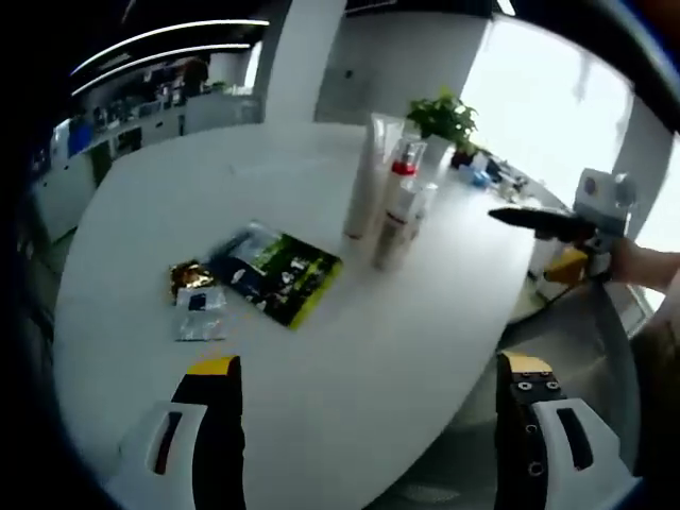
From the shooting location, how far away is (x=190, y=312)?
18.2 centimetres

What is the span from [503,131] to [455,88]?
704 mm

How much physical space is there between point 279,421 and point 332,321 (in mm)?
116

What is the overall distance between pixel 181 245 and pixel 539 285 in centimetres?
225.4

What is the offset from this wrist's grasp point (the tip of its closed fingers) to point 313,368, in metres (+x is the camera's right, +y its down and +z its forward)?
(-0.041, 0.046, 0.062)

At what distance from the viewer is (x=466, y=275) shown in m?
0.346

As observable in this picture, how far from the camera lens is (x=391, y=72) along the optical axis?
2051mm

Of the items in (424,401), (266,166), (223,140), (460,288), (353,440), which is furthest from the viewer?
(223,140)

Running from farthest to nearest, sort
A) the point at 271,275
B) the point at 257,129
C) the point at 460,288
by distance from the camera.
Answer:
the point at 257,129
the point at 460,288
the point at 271,275

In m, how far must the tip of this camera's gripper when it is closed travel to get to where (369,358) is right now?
0.094

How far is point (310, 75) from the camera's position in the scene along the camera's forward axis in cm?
197.4

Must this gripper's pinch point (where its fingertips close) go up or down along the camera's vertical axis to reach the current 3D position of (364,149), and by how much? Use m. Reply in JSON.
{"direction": "up", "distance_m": 0.166}

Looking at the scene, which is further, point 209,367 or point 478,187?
point 478,187

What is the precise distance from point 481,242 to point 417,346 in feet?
1.080

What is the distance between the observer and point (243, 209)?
330 mm

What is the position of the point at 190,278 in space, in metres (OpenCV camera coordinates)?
(-0.202, 0.020, 0.209)

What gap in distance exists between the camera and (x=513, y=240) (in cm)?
52.4

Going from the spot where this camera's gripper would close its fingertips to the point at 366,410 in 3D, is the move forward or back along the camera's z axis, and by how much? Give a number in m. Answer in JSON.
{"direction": "forward", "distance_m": 0.042}

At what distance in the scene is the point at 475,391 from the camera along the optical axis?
0.196 m

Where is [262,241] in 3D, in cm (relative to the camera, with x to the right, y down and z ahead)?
(-13.4, -2.7, 28.5)

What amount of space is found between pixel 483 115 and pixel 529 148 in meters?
0.576

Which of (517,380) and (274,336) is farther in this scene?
(274,336)

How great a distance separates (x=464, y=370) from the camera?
0.215 m

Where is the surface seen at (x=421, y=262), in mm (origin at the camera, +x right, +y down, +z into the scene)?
(91, 2, 338)

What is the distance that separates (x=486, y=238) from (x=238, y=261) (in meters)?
0.503

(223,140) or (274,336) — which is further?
(223,140)

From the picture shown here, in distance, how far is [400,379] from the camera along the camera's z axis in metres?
0.196
